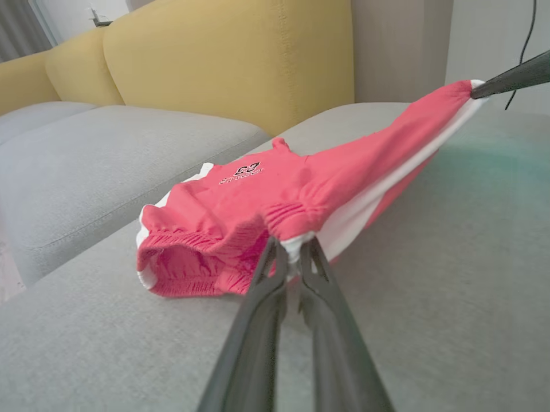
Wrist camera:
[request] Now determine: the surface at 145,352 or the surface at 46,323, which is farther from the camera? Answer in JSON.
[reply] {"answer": "surface at 46,323"}
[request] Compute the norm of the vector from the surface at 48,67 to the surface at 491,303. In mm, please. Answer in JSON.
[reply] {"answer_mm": 2652}
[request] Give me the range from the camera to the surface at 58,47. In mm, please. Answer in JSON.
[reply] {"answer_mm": 1807}
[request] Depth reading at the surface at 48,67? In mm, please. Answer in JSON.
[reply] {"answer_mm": 1961}
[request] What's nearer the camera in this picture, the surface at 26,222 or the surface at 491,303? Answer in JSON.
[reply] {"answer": "surface at 491,303"}
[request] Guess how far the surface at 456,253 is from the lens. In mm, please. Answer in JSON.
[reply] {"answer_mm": 206}
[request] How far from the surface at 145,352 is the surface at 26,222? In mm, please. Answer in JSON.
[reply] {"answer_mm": 463}
